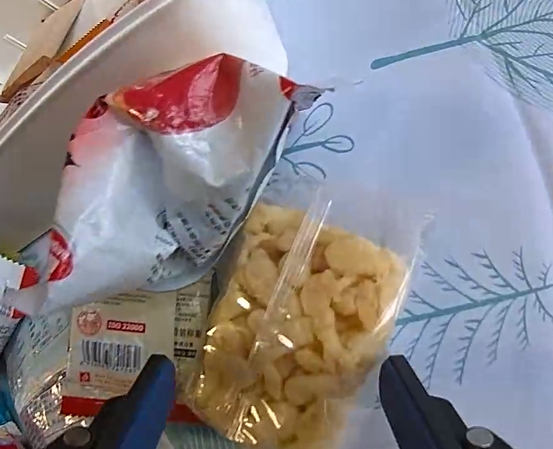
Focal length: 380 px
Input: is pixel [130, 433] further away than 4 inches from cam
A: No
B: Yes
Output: A: No
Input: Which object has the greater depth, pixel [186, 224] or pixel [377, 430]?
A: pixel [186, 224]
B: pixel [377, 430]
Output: B: pixel [377, 430]
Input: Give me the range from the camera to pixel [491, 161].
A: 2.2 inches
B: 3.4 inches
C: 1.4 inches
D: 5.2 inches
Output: D: 5.2 inches
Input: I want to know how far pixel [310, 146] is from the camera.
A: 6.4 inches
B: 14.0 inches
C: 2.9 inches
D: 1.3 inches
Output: A: 6.4 inches
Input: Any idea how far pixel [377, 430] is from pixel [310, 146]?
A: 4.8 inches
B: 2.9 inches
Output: A: 4.8 inches
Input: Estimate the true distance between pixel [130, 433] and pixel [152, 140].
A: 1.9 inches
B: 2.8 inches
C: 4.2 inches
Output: B: 2.8 inches
